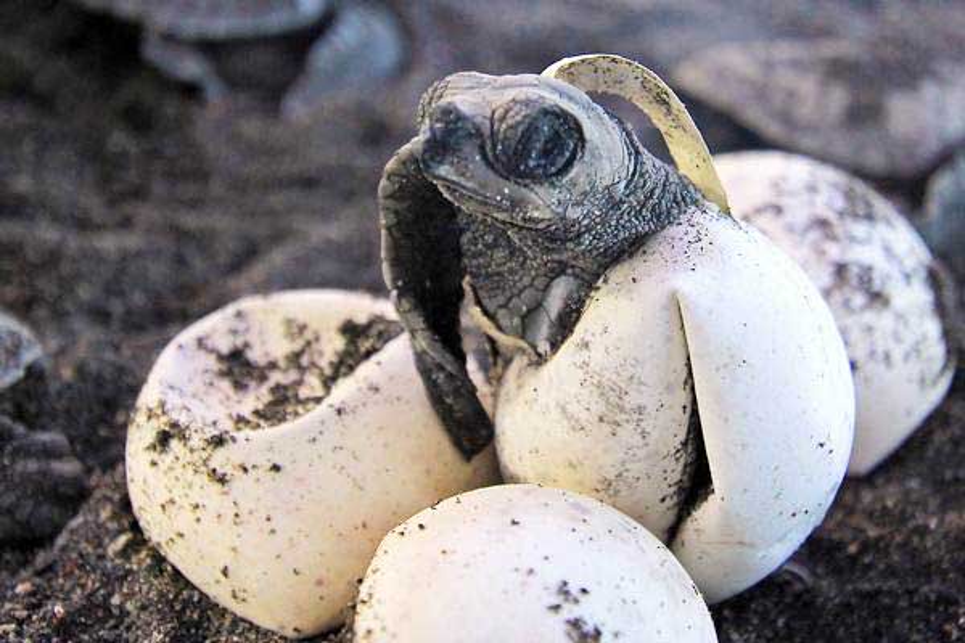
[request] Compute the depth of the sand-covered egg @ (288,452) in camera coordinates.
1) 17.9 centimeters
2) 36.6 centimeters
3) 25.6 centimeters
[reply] 1) 17.9 centimeters
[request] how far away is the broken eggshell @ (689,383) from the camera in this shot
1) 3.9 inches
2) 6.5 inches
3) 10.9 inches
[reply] 2) 6.5 inches
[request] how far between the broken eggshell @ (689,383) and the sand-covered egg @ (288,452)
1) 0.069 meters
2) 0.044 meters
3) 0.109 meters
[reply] 2) 0.044 meters
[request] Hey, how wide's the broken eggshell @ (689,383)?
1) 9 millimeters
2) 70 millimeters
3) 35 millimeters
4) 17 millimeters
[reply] 3) 35 millimeters
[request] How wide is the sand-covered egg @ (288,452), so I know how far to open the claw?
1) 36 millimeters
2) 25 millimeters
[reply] 1) 36 millimeters
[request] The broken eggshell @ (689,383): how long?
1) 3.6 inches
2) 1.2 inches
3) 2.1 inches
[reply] 3) 2.1 inches
